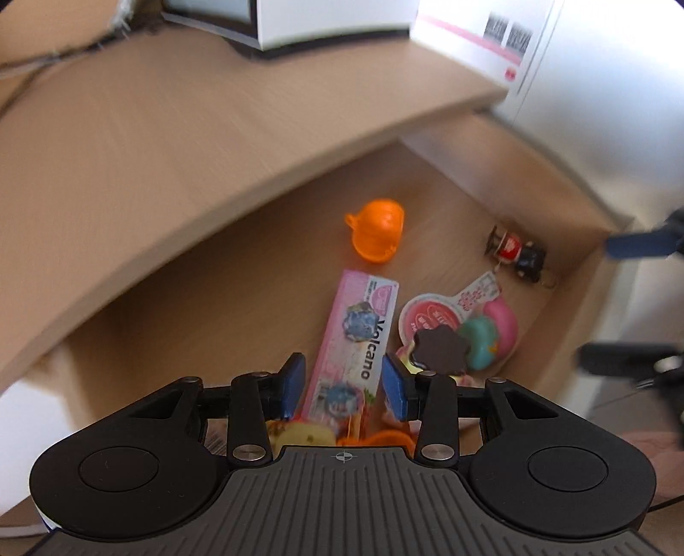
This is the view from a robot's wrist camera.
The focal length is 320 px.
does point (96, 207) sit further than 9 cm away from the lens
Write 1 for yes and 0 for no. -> 1
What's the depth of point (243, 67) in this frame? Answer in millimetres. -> 229 mm
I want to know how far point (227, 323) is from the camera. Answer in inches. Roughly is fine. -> 10 in
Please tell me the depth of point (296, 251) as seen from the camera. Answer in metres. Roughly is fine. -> 0.29 m
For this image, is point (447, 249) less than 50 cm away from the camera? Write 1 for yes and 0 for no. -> 1
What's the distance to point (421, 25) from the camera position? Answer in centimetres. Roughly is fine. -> 28 cm
